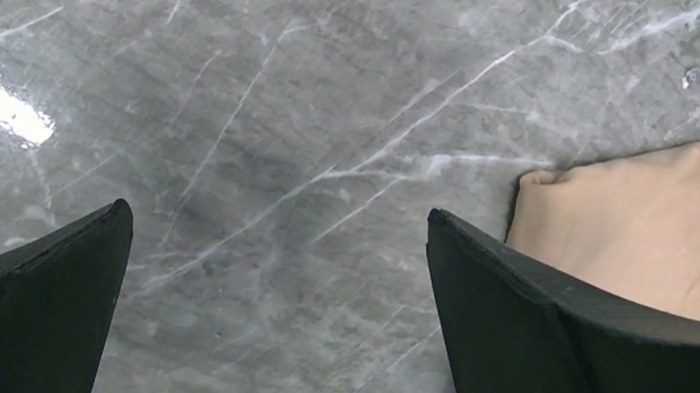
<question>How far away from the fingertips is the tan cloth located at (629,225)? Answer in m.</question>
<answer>0.304 m.</answer>
